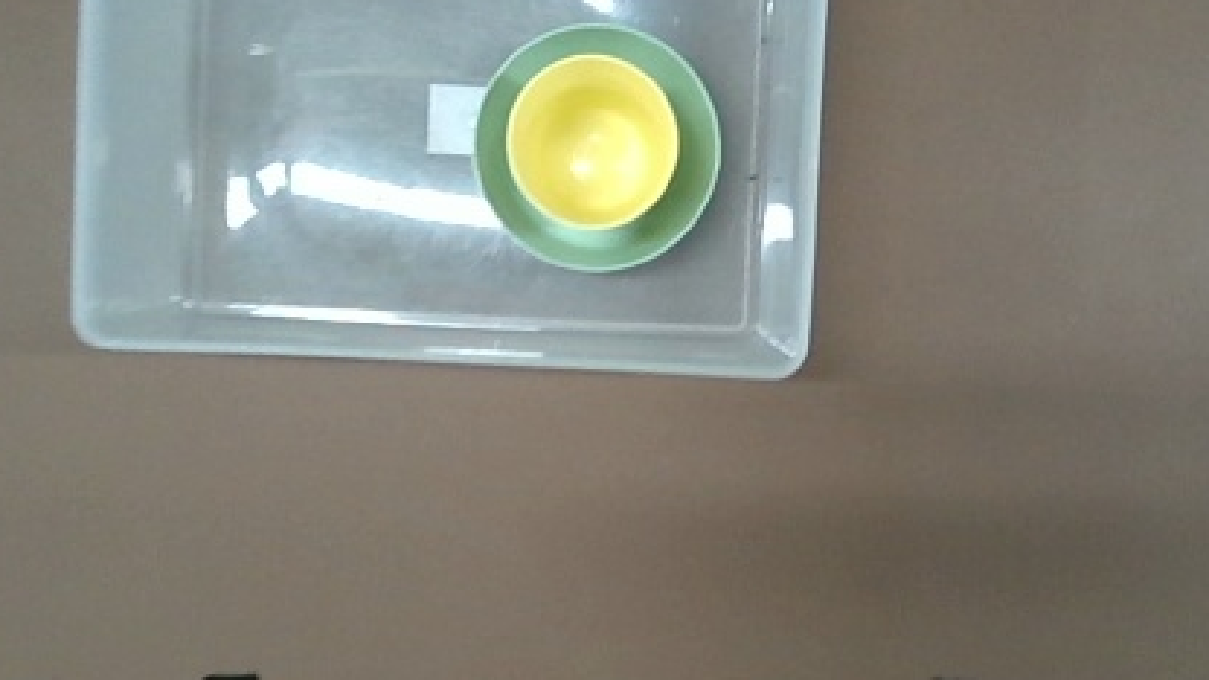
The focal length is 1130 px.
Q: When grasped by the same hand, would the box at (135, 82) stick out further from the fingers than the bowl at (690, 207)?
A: yes
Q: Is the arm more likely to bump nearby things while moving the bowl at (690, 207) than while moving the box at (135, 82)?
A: no
